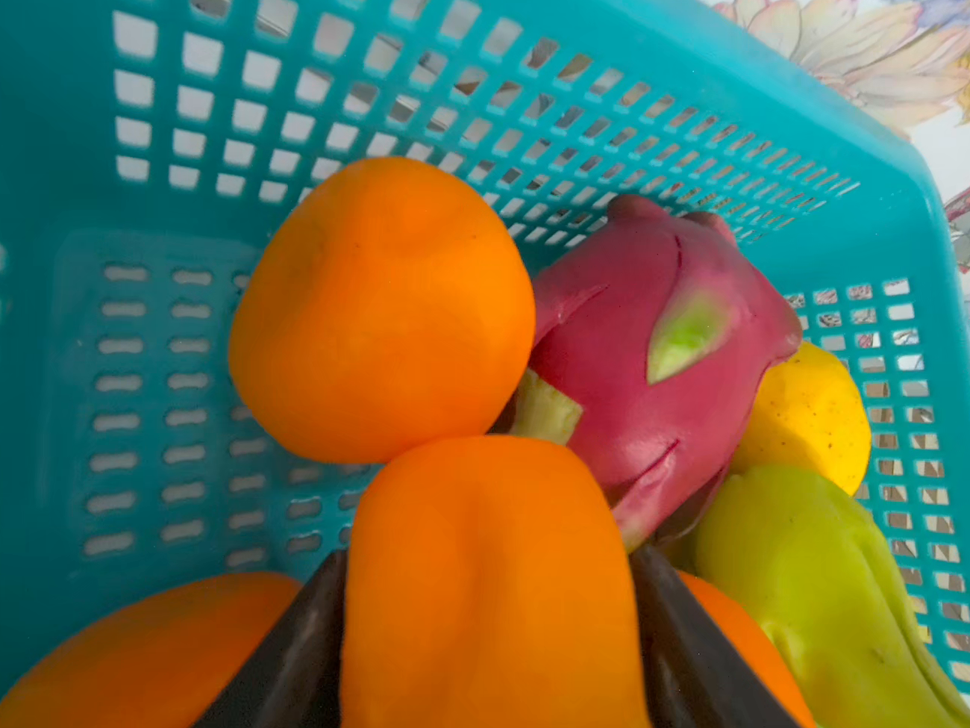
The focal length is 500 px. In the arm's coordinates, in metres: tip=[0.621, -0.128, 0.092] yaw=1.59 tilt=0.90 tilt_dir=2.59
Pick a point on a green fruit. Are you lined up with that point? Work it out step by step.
Green fruit: at (794, 552)
Spot straight below the gripper: (491, 585)
Offset right in the image ≈ 0.104 m
Offset up in the image ≈ -0.006 m, after correcting for the viewing angle (in raw pixels, the point is above the landing spot)
Image right, in the arm's axes = (cos(yaw), sin(yaw)) = (cos(1.59), sin(1.59)) = (-0.019, 1.000)
Image up, in the arm's axes = (-sin(yaw), cos(yaw)) = (-1.000, -0.019)
Move = offset right × image right + offset up × image up = 0.104 × (-0.019, 1.000) + (-0.006) × (-1.000, -0.019) = (0.004, 0.104) m
Target = tip + move = (0.621, -0.128) + (0.004, 0.104) = (0.625, -0.024) m
Distance to move = √(0.004² + 0.104²) = 0.104 m
Lined up (within 0.02 m)? 0.104 ≥ 0.02, so no
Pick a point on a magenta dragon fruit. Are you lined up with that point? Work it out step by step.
Magenta dragon fruit: at (664, 324)
Spot straight below the gripper: (491, 585)
Offset right in the image ≈ 0.056 m
Offset up in the image ≈ 0.052 m
Image right, in the arm's axes = (cos(yaw), sin(yaw)) = (cos(1.59), sin(1.59)) = (-0.019, 1.000)
Image up, in the arm's axes = (-sin(yaw), cos(yaw)) = (-1.000, -0.019)
Move = offset right × image right + offset up × image up = 0.056 × (-0.019, 1.000) + 0.052 × (-1.000, -0.019) = (-0.053, 0.055) m
Target = tip + move = (0.621, -0.128) + (-0.053, 0.055) = (0.568, -0.073) m
Distance to move = √((-0.053)² + 0.055²) = 0.076 m
Lined up (within 0.02 m)? 0.076 ≥ 0.02, so no
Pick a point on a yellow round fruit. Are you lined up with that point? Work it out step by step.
Yellow round fruit: at (809, 427)
Spot straight below the gripper: (491, 585)
Offset right in the image ≈ 0.148 m
Offset up in the image ≈ 0.027 m
Image right, in the arm's axes = (cos(yaw), sin(yaw)) = (cos(1.59), sin(1.59)) = (-0.019, 1.000)
Image up, in the arm's axes = (-sin(yaw), cos(yaw)) = (-1.000, -0.019)
Move = offset right × image right + offset up × image up = 0.148 × (-0.019, 1.000) + 0.027 × (-1.000, -0.019) = (-0.030, 0.147) m
Target = tip + move = (0.621, -0.128) + (-0.030, 0.147) = (0.591, 0.019) m
Distance to move = √((-0.030)² + 0.147²) = 0.150 m
Lined up (within 0.02 m)? 0.150 ≥ 0.02, so no
